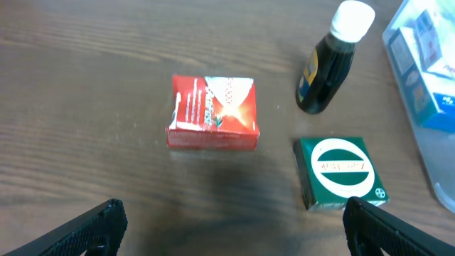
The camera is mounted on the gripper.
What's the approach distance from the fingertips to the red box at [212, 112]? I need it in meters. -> 0.129 meters
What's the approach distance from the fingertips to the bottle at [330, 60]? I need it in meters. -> 0.150 meters
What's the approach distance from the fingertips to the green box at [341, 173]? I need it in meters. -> 0.091 meters
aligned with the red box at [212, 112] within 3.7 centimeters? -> yes
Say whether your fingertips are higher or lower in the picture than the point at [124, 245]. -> higher
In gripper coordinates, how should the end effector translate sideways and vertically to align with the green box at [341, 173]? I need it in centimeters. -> right: 9.8 centimeters / down: 5.0 centimeters
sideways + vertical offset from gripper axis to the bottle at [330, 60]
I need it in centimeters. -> right: 9.5 centimeters / up: 3.5 centimeters
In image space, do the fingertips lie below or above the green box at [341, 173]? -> below
